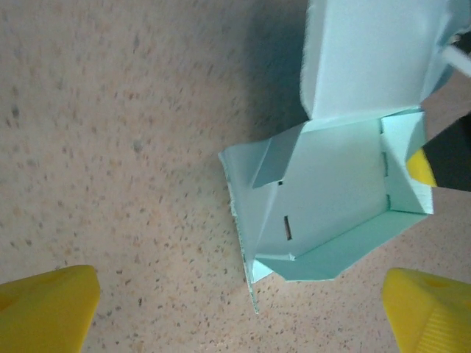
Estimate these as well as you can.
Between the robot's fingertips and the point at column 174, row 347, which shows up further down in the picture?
the point at column 174, row 347
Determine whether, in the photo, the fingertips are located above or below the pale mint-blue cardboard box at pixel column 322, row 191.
below
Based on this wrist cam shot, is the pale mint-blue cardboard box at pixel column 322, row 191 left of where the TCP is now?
no
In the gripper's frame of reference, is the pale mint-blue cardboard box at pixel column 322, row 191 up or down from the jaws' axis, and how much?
down by 5.3 centimetres
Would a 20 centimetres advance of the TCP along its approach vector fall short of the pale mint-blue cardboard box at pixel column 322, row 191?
no
